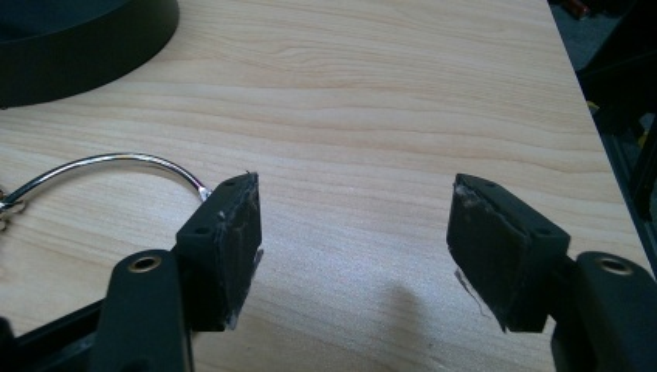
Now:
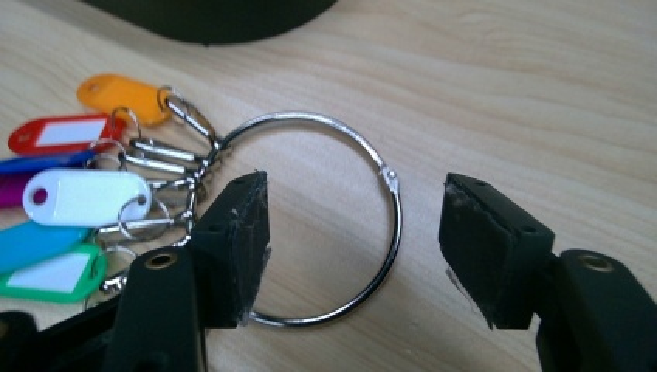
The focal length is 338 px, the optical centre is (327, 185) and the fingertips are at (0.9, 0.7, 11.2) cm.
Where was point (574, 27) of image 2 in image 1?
[377, 49]
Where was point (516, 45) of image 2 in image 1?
[331, 68]
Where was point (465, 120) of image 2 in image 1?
[289, 134]
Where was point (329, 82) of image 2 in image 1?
[148, 123]
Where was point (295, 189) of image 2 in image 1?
[105, 233]
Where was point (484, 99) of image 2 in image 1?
[306, 115]
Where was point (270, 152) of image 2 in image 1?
[75, 201]
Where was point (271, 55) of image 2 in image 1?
[84, 108]
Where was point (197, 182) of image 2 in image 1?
out of view
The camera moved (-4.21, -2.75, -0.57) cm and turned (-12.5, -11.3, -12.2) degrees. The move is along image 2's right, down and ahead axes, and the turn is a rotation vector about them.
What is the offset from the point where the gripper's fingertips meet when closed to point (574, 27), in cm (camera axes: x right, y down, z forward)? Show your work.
In image 1: (377, 49)
Lens distortion: small
With the camera's turn undone = (377, 49) rotated by (12.5, 11.3, 12.2) degrees = (502, -34)
Parallax in x = 502 - 574 = -72 px
Pixels from centre = 502 - 327 = 175 px
Depth = (focal length · move right - pixels from centre · move ahead) / parallax = (338 · (-4.21) - 175 · (-0.57)) / (-72) = (-1422.98 - (-99.75)) / (-72) = -1323.23 / (-72) = 18.4 cm
Right of the camera ≈ 13.6 cm
Down from the camera ≈ -8.7 cm
Offset = (right, down, depth) - fingertips = (13.6, -8.7, 18.4) - (0.9, 0.7, 11.2) = (12.7, -9.4, 7.2) cm
Between the fingers? no
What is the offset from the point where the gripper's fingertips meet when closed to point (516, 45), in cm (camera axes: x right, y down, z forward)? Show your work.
In image 1: (331, 68)
Lens distortion: small
With the camera's turn undone = (331, 68) rotated by (12.5, 11.3, 12.2) degrees = (440, -16)
Parallax in x = 440 - 516 = -76 px
Pixels from centre = 440 - 327 = 113 px
Depth = (focal length · move right - pixels from centre · move ahead) / parallax = (338 · (-4.21) - 113 · (-0.57)) / (-76) = (-1422.98 - (-64.41)) / (-76) = -1358.57 / (-76) = 17.9 cm
Right of the camera = (x - centre x) · depth / focal length = (516 - 327) · 17.9 / 338 = 10.0 cm
Down from the camera = (y - centre y) · depth / focal length = (45 - 185) · 17.9 / 338 = -7.4 cm
Offset = (right, down, depth) - fingertips = (10.0, -7.4, 17.9) - (0.9, 0.7, 11.2) = (9.1, -8.1, 6.7) cm
Between the fingers? no
